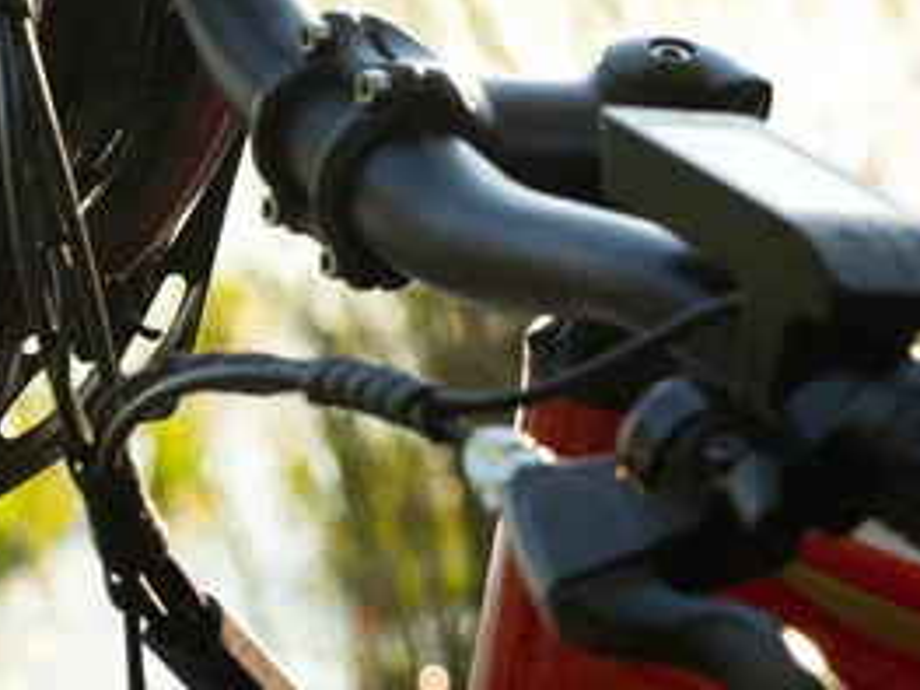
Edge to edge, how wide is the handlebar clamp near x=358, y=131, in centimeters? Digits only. 4.4
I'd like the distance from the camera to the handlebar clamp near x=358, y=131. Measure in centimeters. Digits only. 77.3
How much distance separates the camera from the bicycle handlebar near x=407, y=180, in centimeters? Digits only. 76.7
